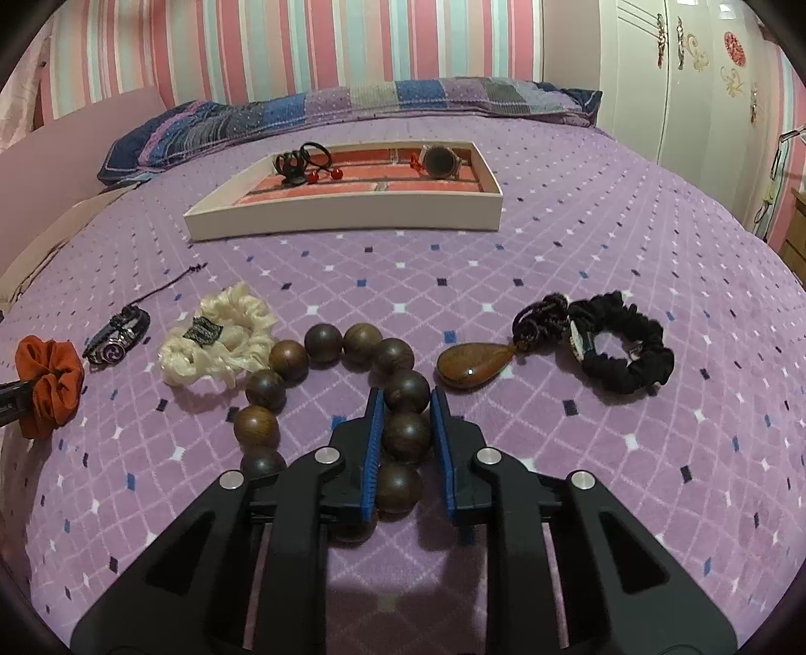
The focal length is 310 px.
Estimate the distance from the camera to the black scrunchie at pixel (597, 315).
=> 5.7 inches
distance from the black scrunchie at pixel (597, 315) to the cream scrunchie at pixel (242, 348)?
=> 7.5 inches
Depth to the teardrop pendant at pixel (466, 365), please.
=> 5.4 inches
